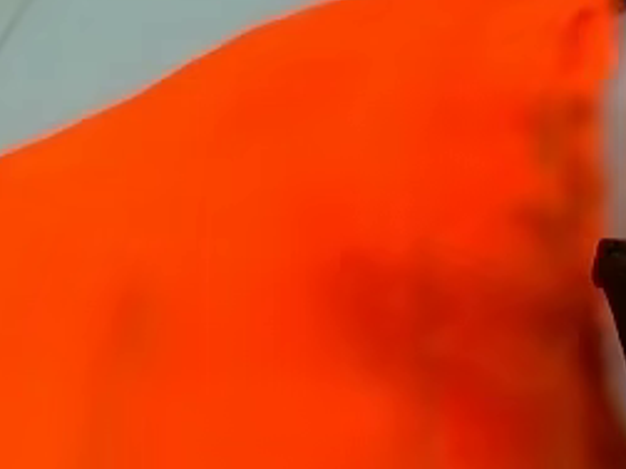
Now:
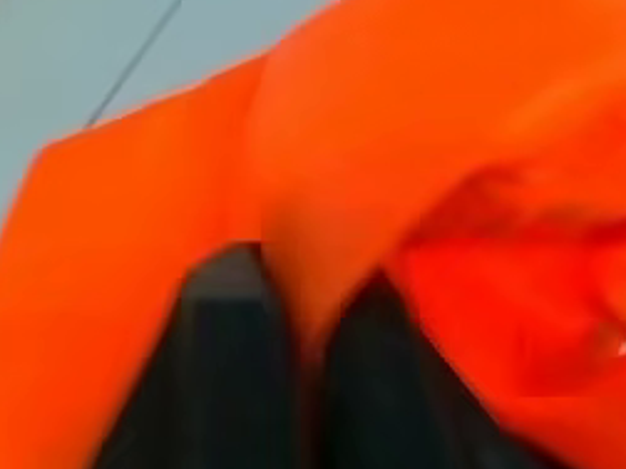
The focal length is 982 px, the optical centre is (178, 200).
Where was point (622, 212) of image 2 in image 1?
moved
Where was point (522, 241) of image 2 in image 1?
moved
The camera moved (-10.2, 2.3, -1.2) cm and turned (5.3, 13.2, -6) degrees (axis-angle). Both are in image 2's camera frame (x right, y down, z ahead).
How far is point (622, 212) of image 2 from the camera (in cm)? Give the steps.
In image 1: it moved, so can't triangulate
Depth by eye ~ 9.9 cm
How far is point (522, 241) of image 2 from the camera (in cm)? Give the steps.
In image 1: it moved, so can't triangulate
Depth by eye ~ 9.8 cm
